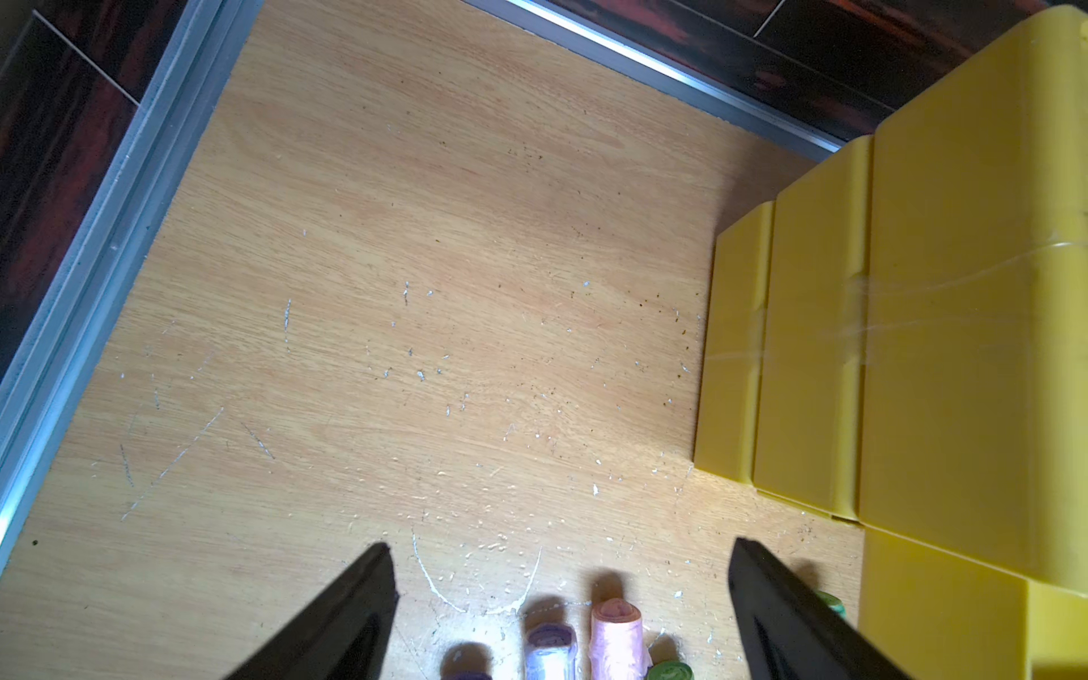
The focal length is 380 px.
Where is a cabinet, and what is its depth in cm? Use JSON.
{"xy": [942, 354], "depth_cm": 16.2}
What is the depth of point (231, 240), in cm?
28.4
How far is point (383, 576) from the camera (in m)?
0.088
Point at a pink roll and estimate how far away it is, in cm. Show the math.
Position in the image: (615, 641)
Opposite edges: (590, 638), (642, 638)
Size in pixels = 642 - 590 = 52 px
Real size ≈ 3.7 cm
Distance from the camera = focal length · real size / size in pixels = 380 · 3.7 / 52 = 27.0 cm
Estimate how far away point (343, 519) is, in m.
0.275
